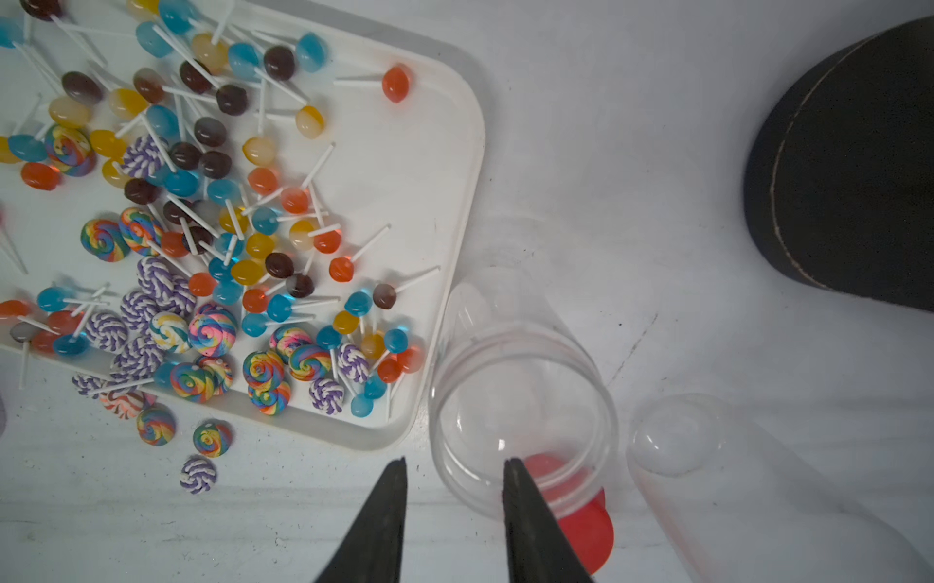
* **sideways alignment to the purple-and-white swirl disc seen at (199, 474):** left by 7.5 inches
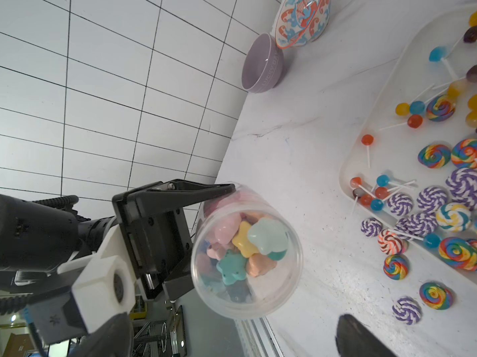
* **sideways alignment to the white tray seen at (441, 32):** right by 9.3 inches
